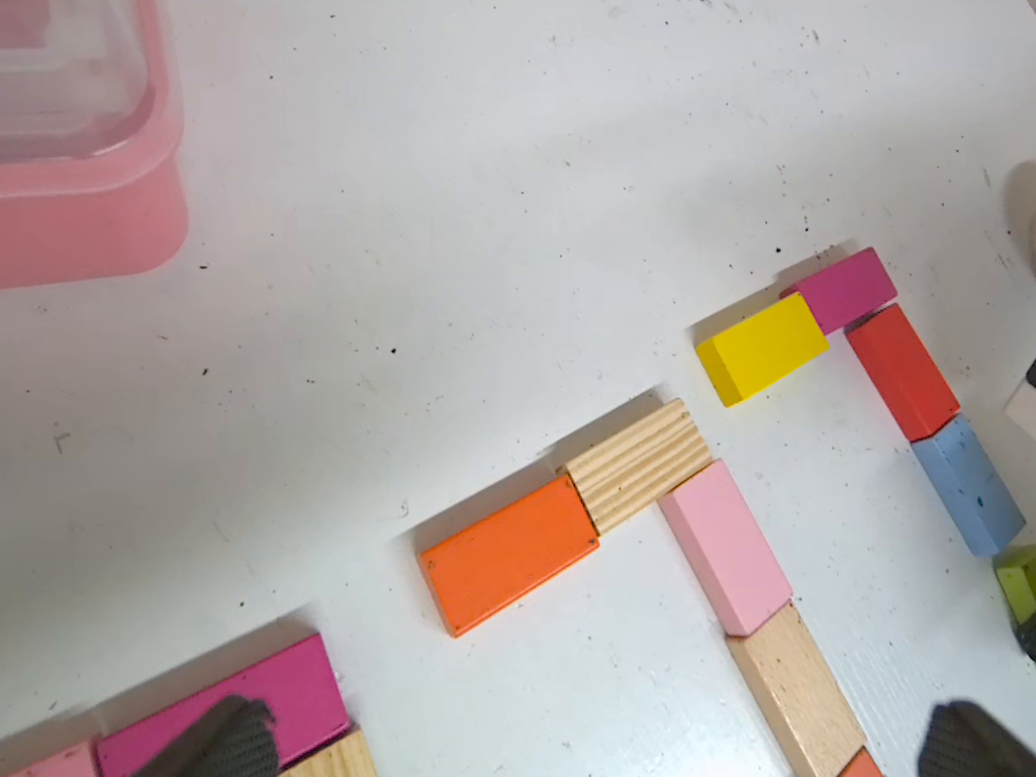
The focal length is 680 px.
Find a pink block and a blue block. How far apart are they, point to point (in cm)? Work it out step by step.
Pink block: at (710, 517), depth: about 27.3 cm
Blue block: at (985, 513), depth: about 33.4 cm
Difference across the image: about 14.6 cm
Depth difference = 33.4 - 27.3 = 6.1 cm
Distance = sqrt(difference across the image^2 + depth difference^2) = sqrt(14.6^2 + 6.1^2) = 15.8 cm
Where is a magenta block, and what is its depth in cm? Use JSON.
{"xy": [844, 290], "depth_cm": 34.1}
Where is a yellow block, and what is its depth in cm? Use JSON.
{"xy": [777, 341], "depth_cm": 31.4}
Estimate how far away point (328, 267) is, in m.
0.26
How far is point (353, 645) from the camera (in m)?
0.23
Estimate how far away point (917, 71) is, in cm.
44.5
